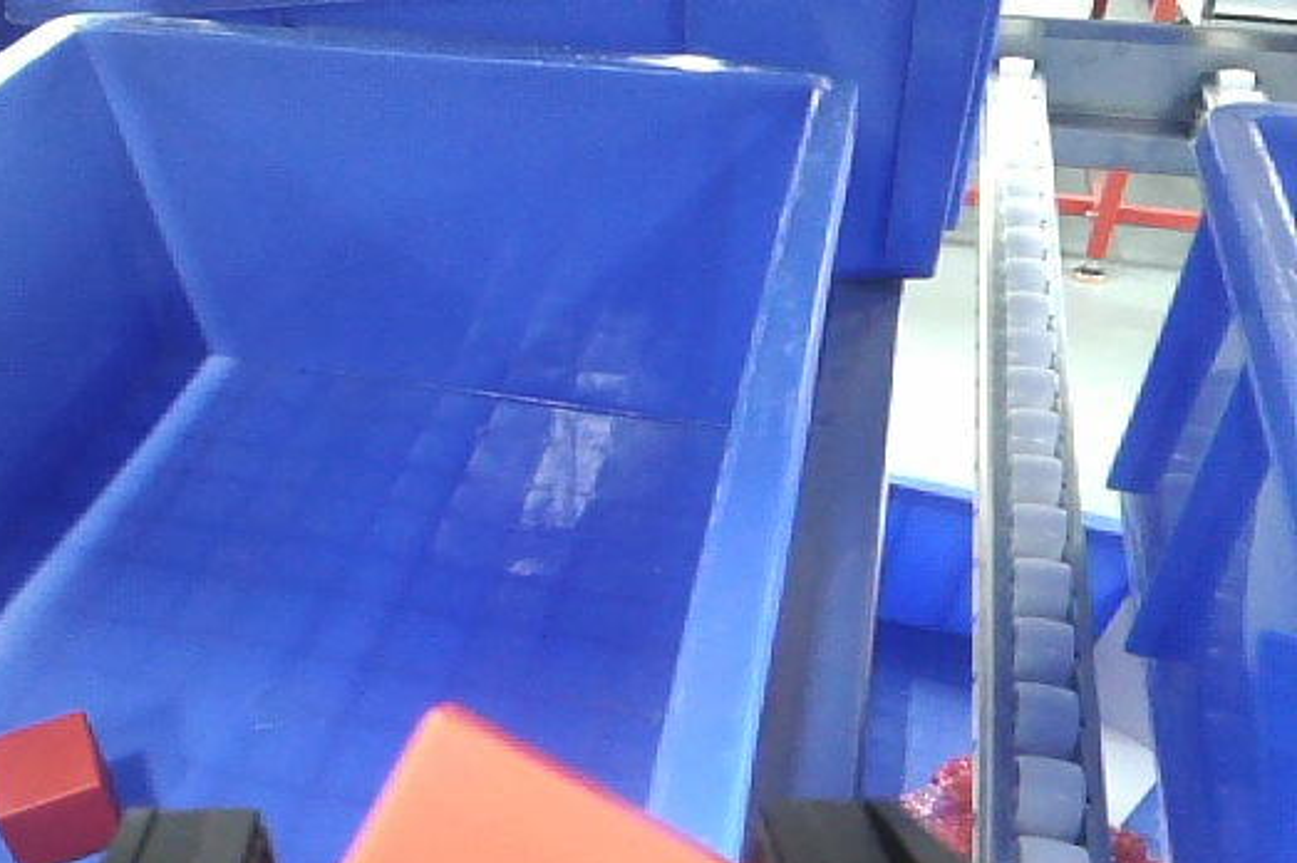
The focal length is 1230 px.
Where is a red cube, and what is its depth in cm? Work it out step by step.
Location: (53, 807)
Edge pixels: (26, 726), (70, 858)
Apparent span = √((70 - 26)² + (858 - 726)²) = 139 px
True span ≈ 4.7 cm
Depth = focal length × true span / apparent span = 1230 × 4.7 / 139 = 41.6 cm
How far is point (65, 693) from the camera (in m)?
0.481
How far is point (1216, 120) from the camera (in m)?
0.447
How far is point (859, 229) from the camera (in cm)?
62.4
